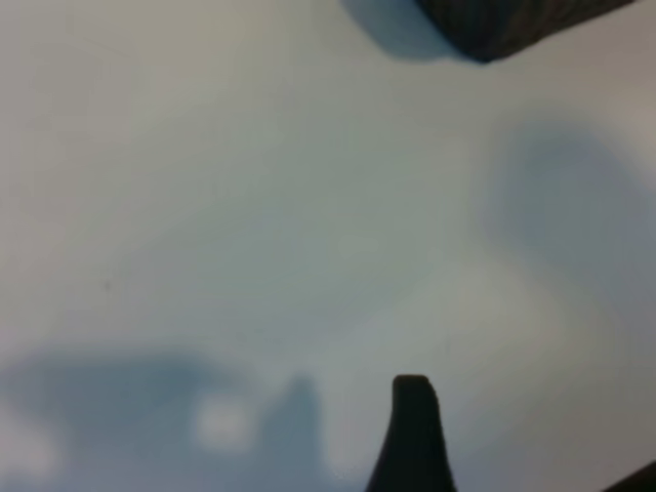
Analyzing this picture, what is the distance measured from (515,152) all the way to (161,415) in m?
0.207

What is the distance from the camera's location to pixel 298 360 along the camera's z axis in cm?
23.5

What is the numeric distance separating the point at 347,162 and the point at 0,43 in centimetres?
16.6

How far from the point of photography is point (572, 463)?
249mm

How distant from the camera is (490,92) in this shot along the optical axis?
0.898 feet

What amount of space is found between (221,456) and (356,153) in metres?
0.148

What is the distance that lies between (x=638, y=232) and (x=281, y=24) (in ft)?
0.689

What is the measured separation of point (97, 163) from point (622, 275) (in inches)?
10.12

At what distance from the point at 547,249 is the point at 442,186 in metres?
0.062

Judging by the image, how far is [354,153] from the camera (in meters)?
0.255

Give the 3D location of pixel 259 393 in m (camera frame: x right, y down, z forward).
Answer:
(-0.032, 0.070, 0.230)

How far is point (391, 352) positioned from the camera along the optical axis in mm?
242

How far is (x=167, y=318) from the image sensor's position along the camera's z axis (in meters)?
0.230

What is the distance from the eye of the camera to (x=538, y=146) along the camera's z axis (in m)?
0.273

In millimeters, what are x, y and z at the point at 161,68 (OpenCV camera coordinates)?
(-82, -77, 251)

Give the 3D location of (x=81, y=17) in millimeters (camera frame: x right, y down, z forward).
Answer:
(-118, -100, 248)

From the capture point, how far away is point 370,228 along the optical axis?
24.8cm

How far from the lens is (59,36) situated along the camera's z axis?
9.68 inches
